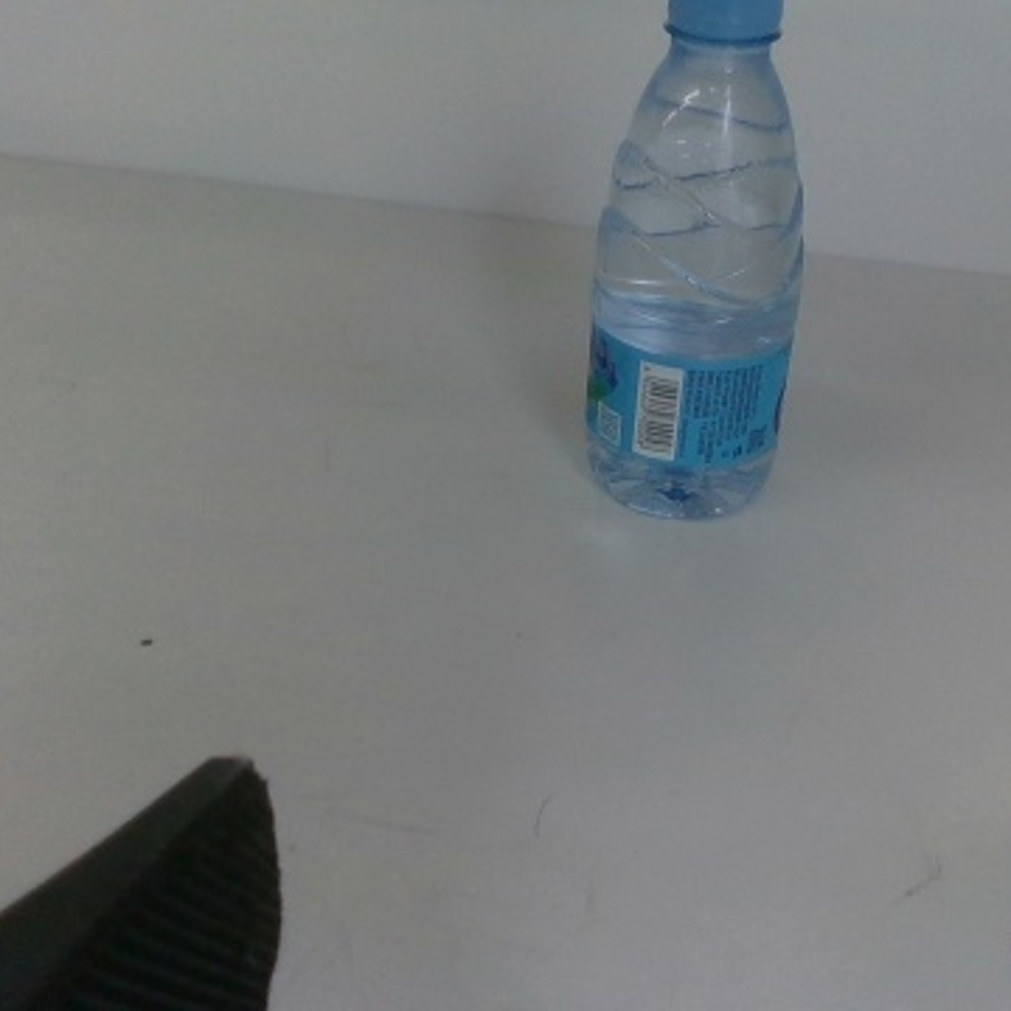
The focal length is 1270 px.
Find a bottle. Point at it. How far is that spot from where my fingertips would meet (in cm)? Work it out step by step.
Where the fingertips would meet: at (662, 844), depth ≈ 11.9 cm
Bottle: at (700, 242), depth ≈ 37.5 cm
Forward = object depth − fingertip depth = 37.5 − 11.9 = 25.6 cm
Right of the fingertips ≈ 2.5 cm
Down from the fingertips ≈ -10.9 cm
Straight-line distance = √(forward² + right² + down²) = √(25.6² + 2.5² + (-10.9)²) = 27.9 cm
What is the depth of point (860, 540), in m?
0.43
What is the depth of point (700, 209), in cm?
37.1
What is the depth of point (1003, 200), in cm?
60.0
